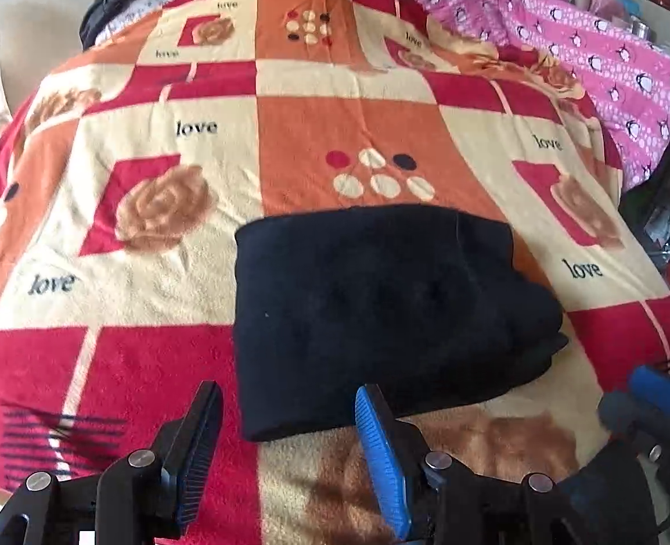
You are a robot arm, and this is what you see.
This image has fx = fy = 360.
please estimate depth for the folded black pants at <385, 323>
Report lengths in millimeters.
188 millimeters
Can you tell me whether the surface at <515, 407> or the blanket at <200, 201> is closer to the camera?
The surface at <515, 407>
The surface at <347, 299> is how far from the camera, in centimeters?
19.8 centimeters
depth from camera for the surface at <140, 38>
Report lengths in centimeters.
65.7 centimeters
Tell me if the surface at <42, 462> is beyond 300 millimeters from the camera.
No
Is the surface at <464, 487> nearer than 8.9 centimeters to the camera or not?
Yes
